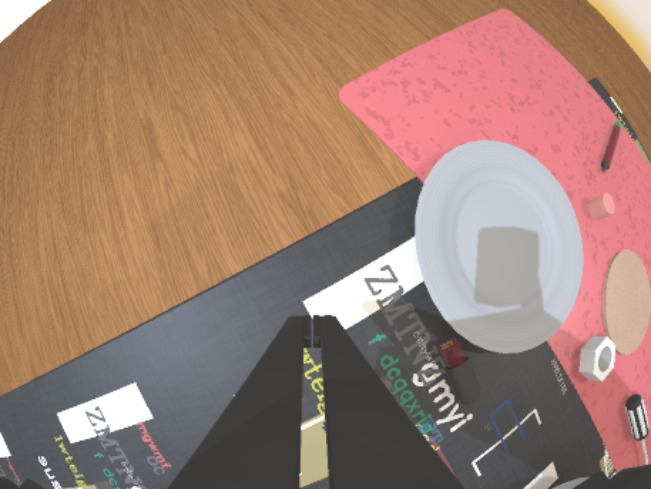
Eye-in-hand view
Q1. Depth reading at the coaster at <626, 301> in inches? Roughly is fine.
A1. about 7 inches

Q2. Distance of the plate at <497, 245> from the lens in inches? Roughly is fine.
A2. about 7 inches

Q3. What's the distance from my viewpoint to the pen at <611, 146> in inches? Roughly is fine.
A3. about 8 inches

